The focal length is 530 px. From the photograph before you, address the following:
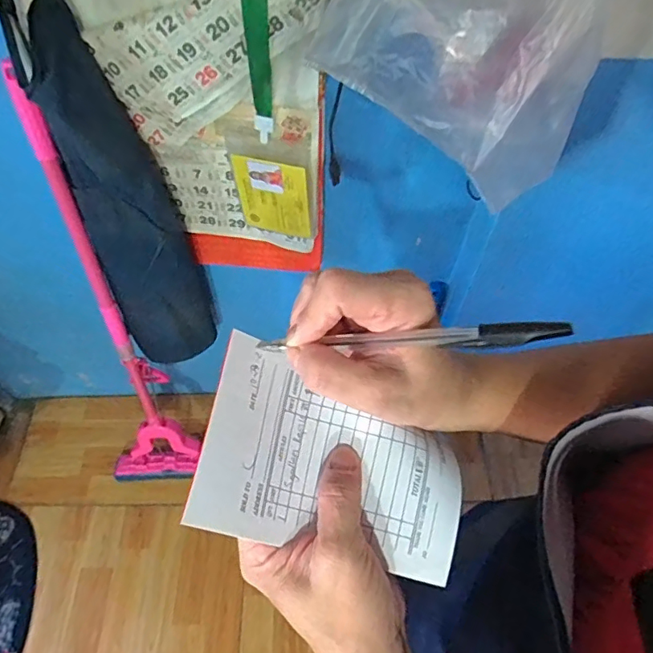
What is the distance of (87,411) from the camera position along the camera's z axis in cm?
154.2

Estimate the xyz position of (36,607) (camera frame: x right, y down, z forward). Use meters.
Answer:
(-0.697, 0.676, 1.276)

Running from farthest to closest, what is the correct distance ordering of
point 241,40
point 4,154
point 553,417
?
point 4,154 > point 241,40 > point 553,417

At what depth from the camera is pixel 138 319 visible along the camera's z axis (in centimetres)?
100.5

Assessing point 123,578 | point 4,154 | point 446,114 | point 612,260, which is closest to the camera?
point 446,114

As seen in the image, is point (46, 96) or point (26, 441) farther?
point (26, 441)

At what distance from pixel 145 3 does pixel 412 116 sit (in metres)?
0.320

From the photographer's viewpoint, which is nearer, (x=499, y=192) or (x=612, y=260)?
(x=499, y=192)

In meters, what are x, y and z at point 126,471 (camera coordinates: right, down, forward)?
(-0.526, 0.380, 1.389)

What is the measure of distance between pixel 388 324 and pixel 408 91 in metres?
0.349

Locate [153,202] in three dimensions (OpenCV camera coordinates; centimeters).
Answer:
(-25.3, -18.1, 76.5)

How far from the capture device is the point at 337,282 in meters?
0.243

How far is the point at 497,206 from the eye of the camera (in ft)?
1.974

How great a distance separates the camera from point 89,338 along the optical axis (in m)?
1.313

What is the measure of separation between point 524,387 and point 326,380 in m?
0.128

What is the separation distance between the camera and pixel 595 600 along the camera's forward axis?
244mm

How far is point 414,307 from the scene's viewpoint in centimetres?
25.3

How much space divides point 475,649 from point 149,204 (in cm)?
68.7

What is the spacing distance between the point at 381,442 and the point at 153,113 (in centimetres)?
56.3

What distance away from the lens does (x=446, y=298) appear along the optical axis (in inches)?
43.03

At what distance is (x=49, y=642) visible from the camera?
123.0 centimetres

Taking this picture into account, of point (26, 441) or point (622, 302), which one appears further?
point (26, 441)

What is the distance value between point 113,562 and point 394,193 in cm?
112.7
